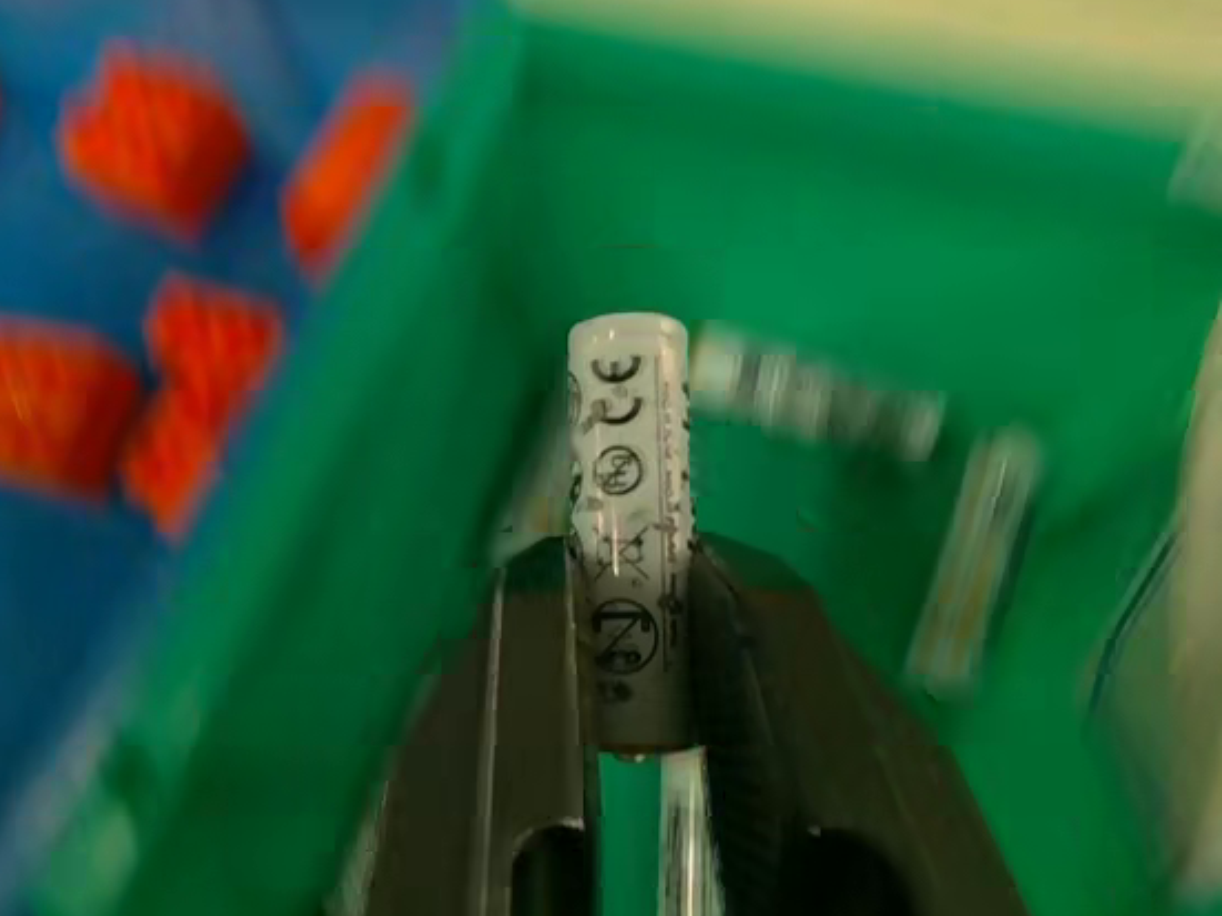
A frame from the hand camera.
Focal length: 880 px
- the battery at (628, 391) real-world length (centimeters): 4.9
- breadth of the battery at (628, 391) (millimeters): 13
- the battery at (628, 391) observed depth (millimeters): 98
